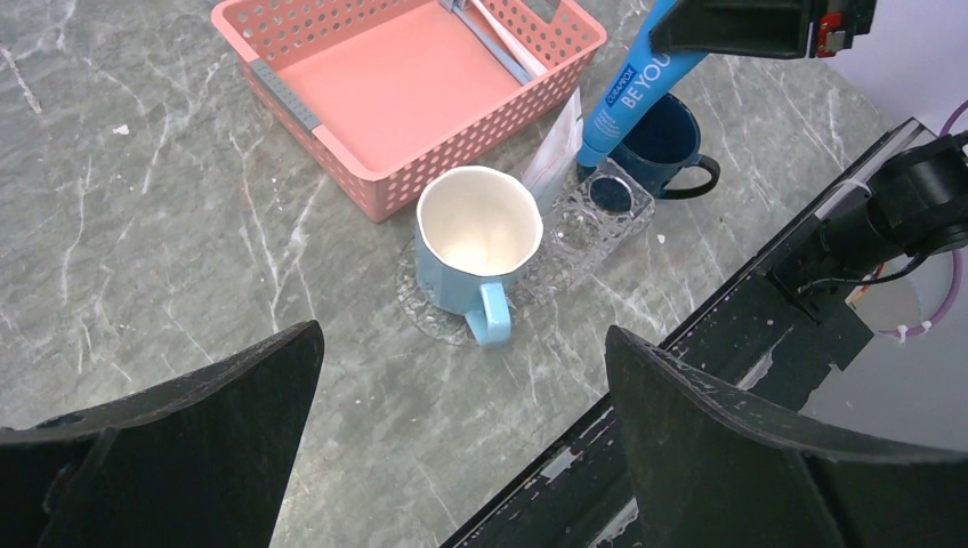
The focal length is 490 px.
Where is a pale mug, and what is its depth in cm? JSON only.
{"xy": [478, 219], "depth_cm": 36.4}
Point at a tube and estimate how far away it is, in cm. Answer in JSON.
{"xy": [650, 73], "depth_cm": 29.4}
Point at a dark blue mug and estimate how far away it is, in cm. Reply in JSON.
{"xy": [660, 151], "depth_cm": 47.9}
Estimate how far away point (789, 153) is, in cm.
57.9
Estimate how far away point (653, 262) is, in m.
0.476
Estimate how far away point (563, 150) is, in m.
0.315
